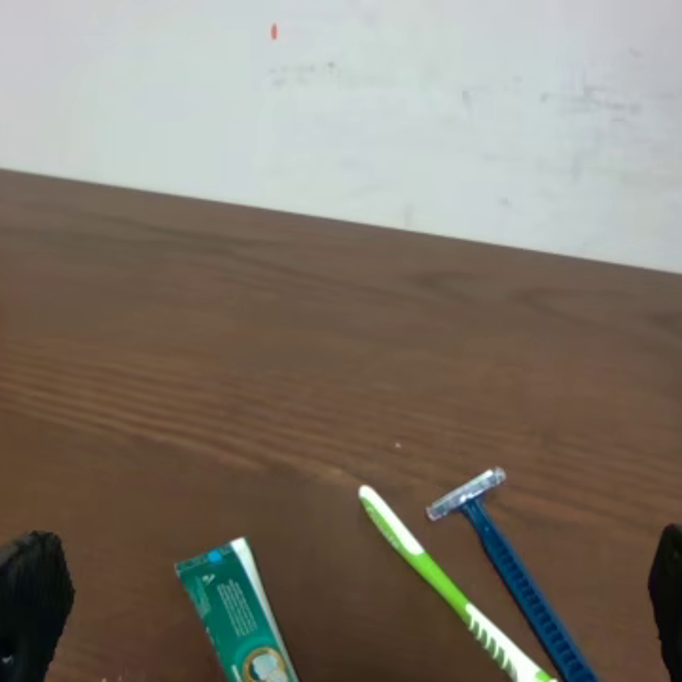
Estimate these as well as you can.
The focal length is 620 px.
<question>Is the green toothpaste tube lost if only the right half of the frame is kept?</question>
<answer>yes</answer>
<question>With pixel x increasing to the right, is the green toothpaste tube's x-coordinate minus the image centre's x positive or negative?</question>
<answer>negative</answer>
